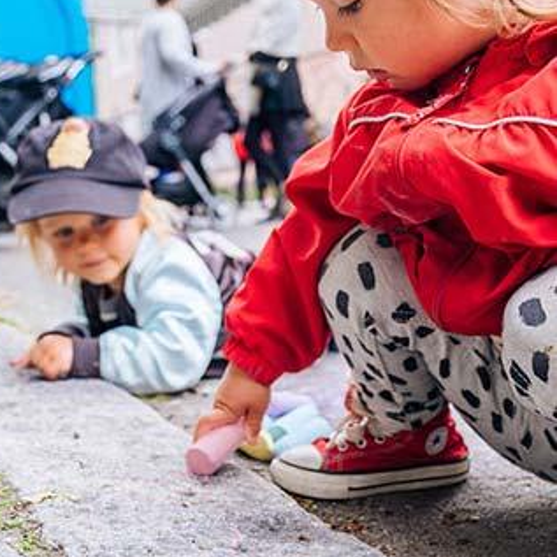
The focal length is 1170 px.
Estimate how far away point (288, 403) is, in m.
2.119
